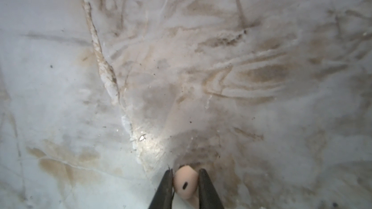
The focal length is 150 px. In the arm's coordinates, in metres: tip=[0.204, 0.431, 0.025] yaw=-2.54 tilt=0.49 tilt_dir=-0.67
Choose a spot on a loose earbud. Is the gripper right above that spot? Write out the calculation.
Loose earbud: at (184, 183)
Spot straight below the gripper: (184, 177)
Error right in the image ≈ 0.001 m
Error up in the image ≈ -0.002 m
Image right, in the arm's axes = (cos(yaw), sin(yaw)) = (cos(-2.54), sin(-2.54)) = (-0.824, -0.566)
Image up, in the arm's axes = (-sin(yaw), cos(yaw)) = (0.566, -0.824)
Move = error right * image right + error up * image up = 0.001 * (-0.824, -0.566) + (-0.002) * (0.566, -0.824) = (-0.002, 0.001) m
Target = tip + move = (0.204, 0.431) + (-0.002, 0.001) = (0.202, 0.432) m
Distance to move = sqrt((-0.002)^2 + 0.001^2) = 0.002 m
Lined up (within 0.02 m)? 0.002 < 0.02, so yes
